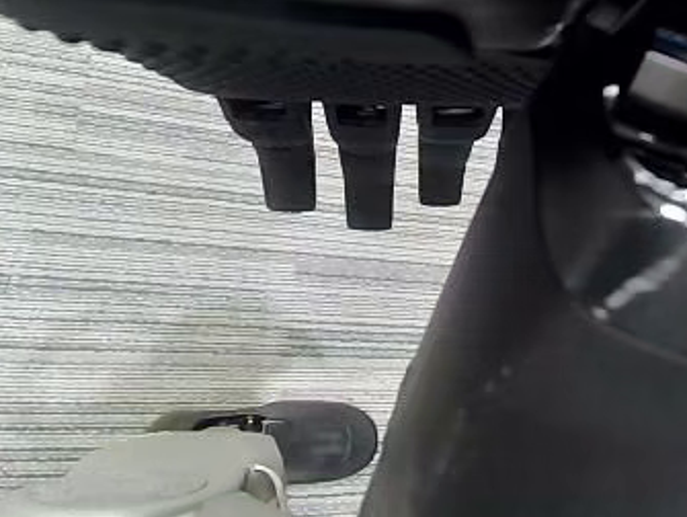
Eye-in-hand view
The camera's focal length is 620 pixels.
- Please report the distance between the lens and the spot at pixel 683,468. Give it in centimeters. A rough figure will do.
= 7
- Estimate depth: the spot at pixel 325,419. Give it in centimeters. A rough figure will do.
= 56
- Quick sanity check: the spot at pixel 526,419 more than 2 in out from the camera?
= yep
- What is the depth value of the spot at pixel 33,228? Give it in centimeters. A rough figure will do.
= 59
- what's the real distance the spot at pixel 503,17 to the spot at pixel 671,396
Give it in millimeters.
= 46
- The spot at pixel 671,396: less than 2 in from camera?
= nope
